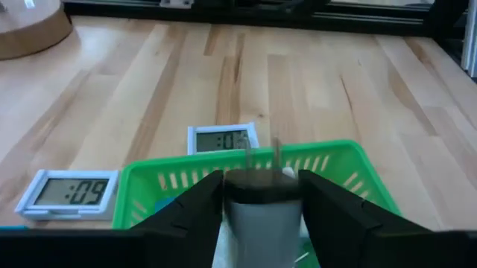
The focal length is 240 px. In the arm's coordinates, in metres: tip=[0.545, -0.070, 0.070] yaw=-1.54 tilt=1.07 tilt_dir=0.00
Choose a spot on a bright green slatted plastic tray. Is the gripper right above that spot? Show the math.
Bright green slatted plastic tray: pixel (335, 160)
Spot straight below the gripper: (263, 178)
Error right in the image ~ 0.058 m
Error up in the image ~ 0.040 m
Image right, in the arm's axes = (cos(yaw), sin(yaw)) = (cos(-1.54), sin(-1.54)) = (0.031, -1.000)
Image up, in the arm's axes = (-sin(yaw), cos(yaw)) = (1.000, 0.031)
Move = error right * image right + error up * image up = 0.058 * (0.031, -1.000) + 0.040 * (1.000, 0.031) = (0.042, -0.057) m
New position = tip + move = (0.545, -0.070) + (0.042, -0.057) = (0.587, -0.127) m
Length of the move = sqrt(0.042**2 + (-0.057)**2) = 0.071 m
Lined up (within 0.02 m)? 0.071 >= 0.02, so no
